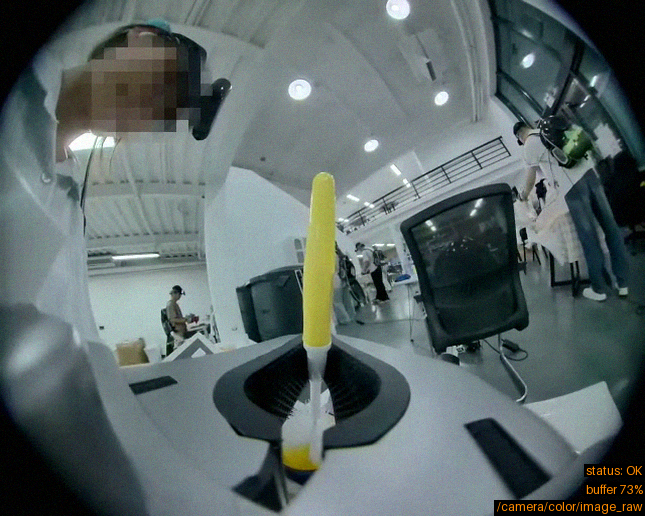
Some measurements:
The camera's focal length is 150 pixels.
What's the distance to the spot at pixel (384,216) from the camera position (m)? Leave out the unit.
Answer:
5.20
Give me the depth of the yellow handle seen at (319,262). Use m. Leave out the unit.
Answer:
0.08
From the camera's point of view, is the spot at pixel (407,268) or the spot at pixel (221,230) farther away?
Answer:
spot at pixel (407,268)
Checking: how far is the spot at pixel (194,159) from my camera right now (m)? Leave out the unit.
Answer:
1.36
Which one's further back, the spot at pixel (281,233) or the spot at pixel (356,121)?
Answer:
spot at pixel (356,121)
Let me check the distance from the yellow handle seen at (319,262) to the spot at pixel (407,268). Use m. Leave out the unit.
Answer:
5.58
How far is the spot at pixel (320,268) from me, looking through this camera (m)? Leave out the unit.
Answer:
0.08
